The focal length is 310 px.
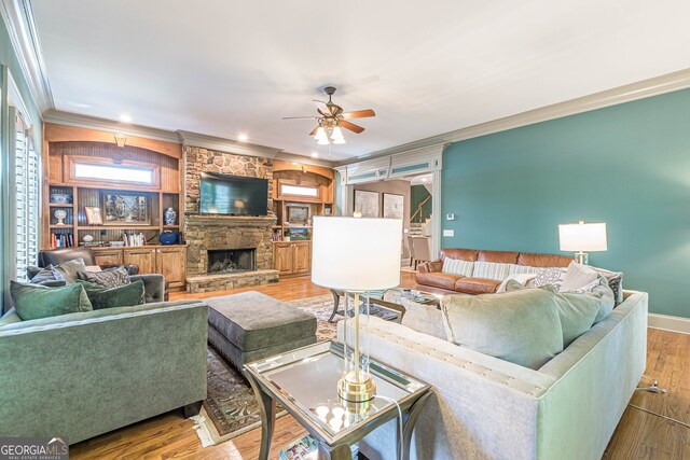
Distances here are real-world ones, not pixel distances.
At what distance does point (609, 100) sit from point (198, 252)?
6581 millimetres

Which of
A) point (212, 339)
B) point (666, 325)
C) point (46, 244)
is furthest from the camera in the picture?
point (46, 244)

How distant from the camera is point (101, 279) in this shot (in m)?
2.74

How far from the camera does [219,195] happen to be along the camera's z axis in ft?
19.4

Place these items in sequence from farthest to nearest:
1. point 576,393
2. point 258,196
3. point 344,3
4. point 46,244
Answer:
point 258,196 → point 46,244 → point 344,3 → point 576,393

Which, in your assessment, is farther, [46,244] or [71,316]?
[46,244]

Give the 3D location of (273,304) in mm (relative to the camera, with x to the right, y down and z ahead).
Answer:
(-681, 707, 2924)

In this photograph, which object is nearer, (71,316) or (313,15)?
(71,316)

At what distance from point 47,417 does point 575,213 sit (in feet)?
17.6

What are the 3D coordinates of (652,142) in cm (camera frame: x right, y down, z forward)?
(354, -100, 354)

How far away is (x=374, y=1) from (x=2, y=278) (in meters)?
3.35

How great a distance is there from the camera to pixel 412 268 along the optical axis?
8.72 metres

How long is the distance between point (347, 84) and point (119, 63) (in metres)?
2.34

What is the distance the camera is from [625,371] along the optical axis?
1.81 metres

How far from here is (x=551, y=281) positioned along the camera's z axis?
10.6 feet

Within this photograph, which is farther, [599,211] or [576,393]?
[599,211]

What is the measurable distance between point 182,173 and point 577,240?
238 inches

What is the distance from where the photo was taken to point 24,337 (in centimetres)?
140

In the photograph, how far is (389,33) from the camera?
2.58m

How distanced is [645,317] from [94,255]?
6122mm

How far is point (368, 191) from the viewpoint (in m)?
8.37

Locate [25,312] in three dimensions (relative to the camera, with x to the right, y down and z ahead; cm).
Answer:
(-173, 45, 167)

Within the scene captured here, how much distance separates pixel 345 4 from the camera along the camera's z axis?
7.41 ft
